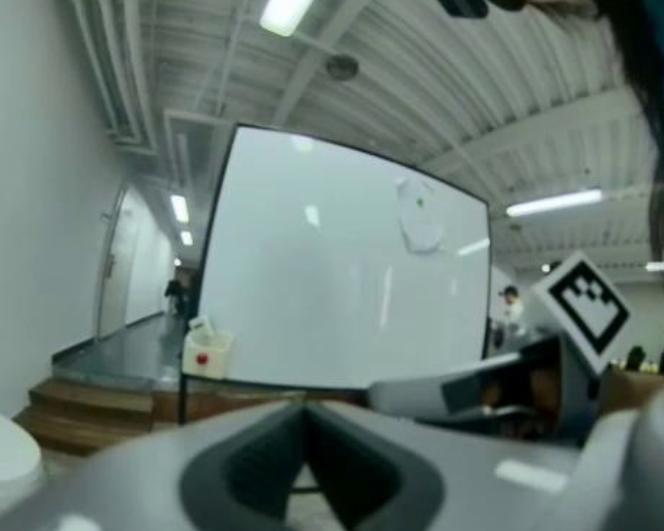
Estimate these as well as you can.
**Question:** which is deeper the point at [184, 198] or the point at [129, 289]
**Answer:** Of the pair the point at [184, 198] and the point at [129, 289], the one farther out is the point at [184, 198].

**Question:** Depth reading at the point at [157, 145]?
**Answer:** The point at [157, 145] has a depth from the camera of 182 cm.

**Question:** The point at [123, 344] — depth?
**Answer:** The distance between the camera and the point at [123, 344] comes out to 191 cm.

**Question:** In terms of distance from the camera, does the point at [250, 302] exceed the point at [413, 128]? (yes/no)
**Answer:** No.

